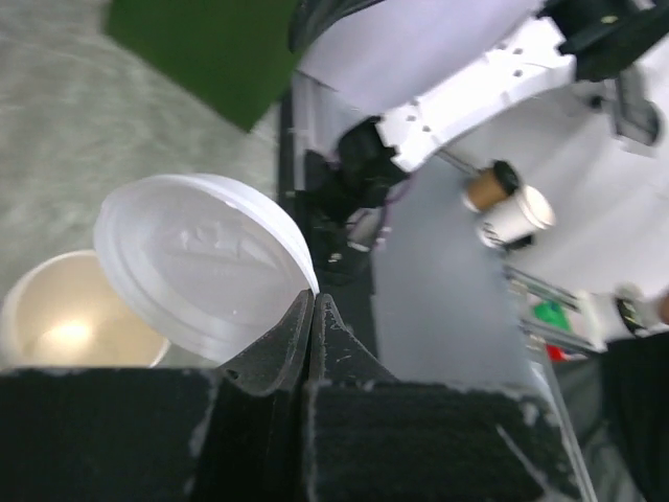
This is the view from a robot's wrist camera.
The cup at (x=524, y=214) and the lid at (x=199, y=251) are 74.7 cm apart.
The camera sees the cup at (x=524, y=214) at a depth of 77.5 cm.
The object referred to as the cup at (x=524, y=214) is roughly 14.3 cm long.
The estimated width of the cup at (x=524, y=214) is 8.0 cm.
